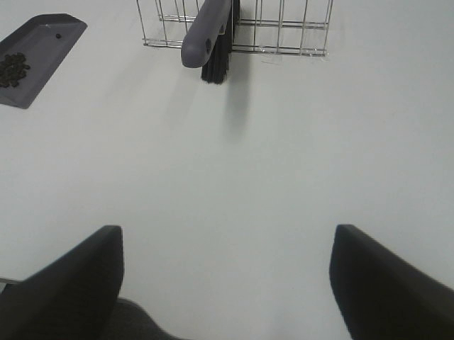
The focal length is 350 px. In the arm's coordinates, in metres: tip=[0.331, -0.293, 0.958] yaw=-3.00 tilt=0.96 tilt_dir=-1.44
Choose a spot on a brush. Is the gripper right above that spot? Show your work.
Brush: pixel (208, 31)
Going straight down, the gripper lands: below the image
Gap right in the image ≈ -0.013 m
Gap up in the image ≈ 0.283 m
Image right, in the arm's axes = (cos(yaw), sin(yaw)) = (cos(-3.00), sin(-3.00)) = (-0.990, -0.141)
Image up, in the arm's axes = (-sin(yaw), cos(yaw)) = (0.141, -0.990)
Move = gap right × image right + gap up × image up = -0.013 × (-0.990, -0.141) + 0.283 × (0.141, -0.990) = (0.053, -0.278) m
Target = tip + move = (0.331, -0.293) + (0.053, -0.278) = (0.384, -0.571) m
Distance to move = √(0.053² + (-0.278)²) = 0.283 m
Lined up (within 0.02 m)? 0.283 ≥ 0.02, so no
